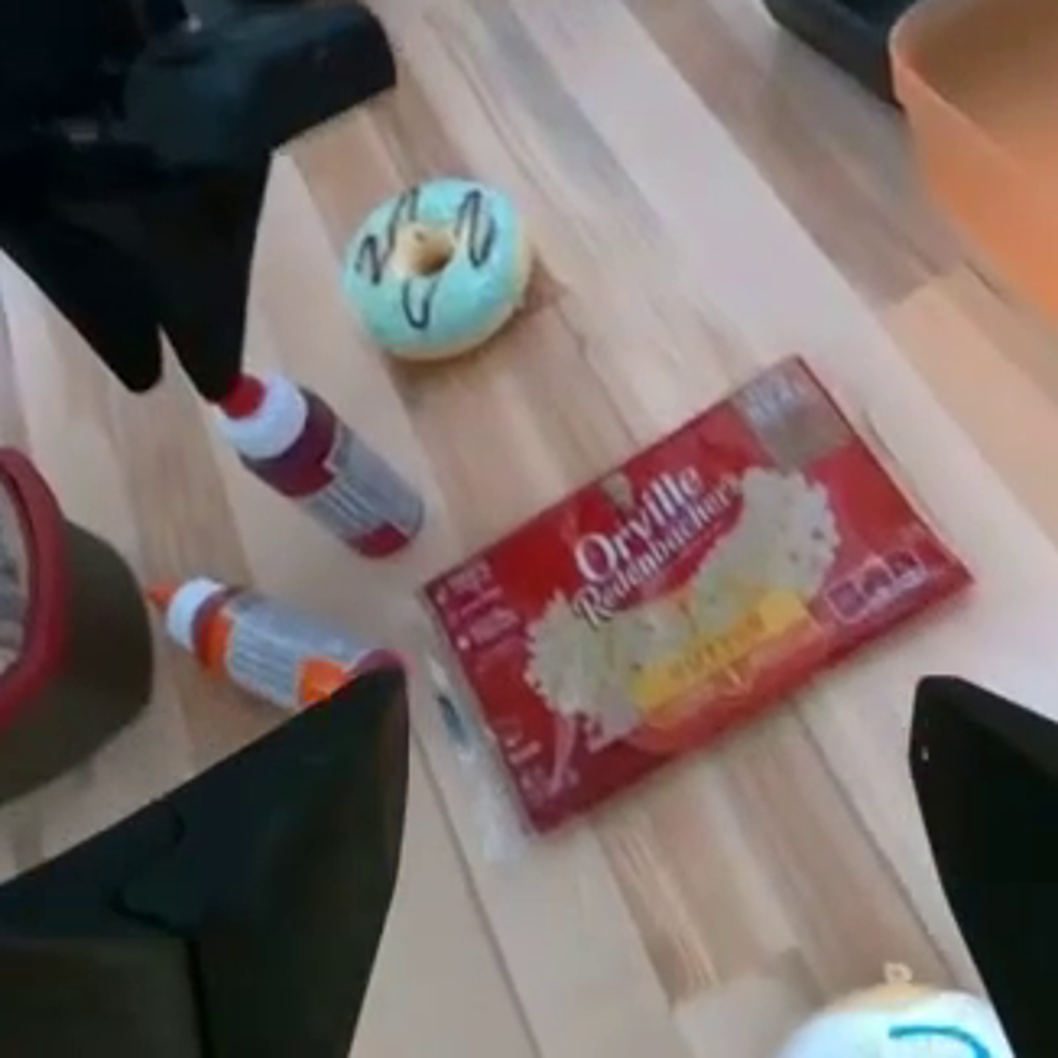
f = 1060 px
### Quick check: is the teal-iced donut too wide for fingers that open to 10 centimetres? Return JSON.
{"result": false}

### In the image, is the bottle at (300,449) up or down from the teal-iced donut? Return JSON.
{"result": "down"}

### To place the popcorn packet at the teal-iced donut, would a person move it down or up in the picture? Return JSON.
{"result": "up"}

### State which way the bottle must move sideways for it to be horizontally centred in the photo. Return JSON.
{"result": "right"}

### For the popcorn packet, the stationary target, which direction must the bottle be moved horizontally in the image? Return JSON.
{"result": "right"}

### To bring the teal-iced donut to the popcorn packet, should the robot move it toward the left or the right side of the image? Return JSON.
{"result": "right"}

